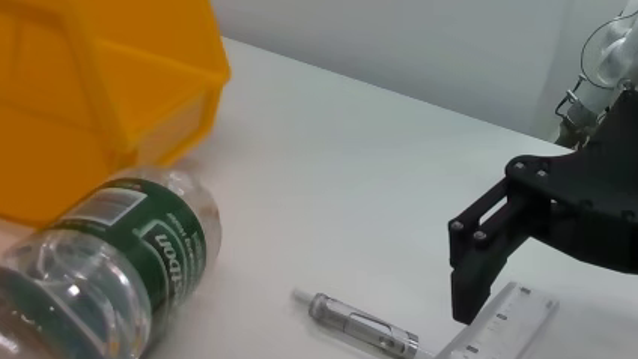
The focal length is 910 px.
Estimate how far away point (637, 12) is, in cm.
205.2
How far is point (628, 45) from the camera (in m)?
1.954
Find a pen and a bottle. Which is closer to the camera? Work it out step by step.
Pen: at (394, 340), depth ≈ 41.4 cm
Bottle: at (59, 317), depth ≈ 29.5 cm
Depths: 29.5 < 41.4
Answer: bottle
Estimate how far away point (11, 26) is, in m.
0.403
